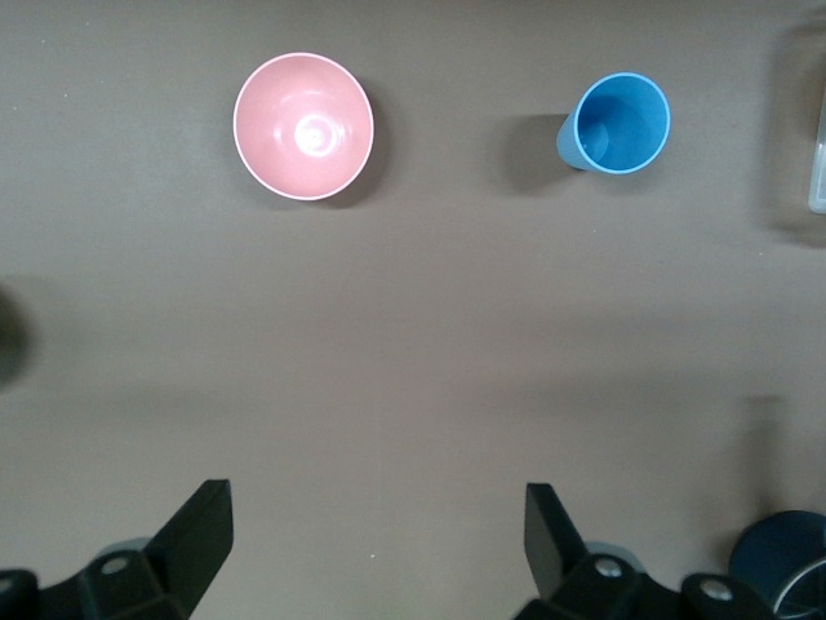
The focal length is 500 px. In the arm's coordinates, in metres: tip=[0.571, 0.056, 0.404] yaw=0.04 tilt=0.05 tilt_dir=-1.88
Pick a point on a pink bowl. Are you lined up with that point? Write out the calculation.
Pink bowl: pixel (302, 119)
Where the gripper would land: (409, 306)
Offset right in the image ≈ -0.107 m
Offset up in the image ≈ 0.199 m
Image right, in the arm's axes = (cos(yaw), sin(yaw)) = (cos(0.04), sin(0.04)) = (0.999, 0.040)
Image up, in the arm's axes = (-sin(yaw), cos(yaw)) = (-0.040, 0.999)
Move = offset right × image right + offset up × image up = -0.107 × (0.999, 0.040) + 0.199 × (-0.040, 0.999) = (-0.115, 0.195) m
Goal = tip + move = (0.571, 0.056) + (-0.115, 0.195) = (0.456, 0.251) m
Distance to move = √((-0.115)² + 0.195²) = 0.226 m
Lined up (within 0.02 m)? 0.226 ≥ 0.02, so no
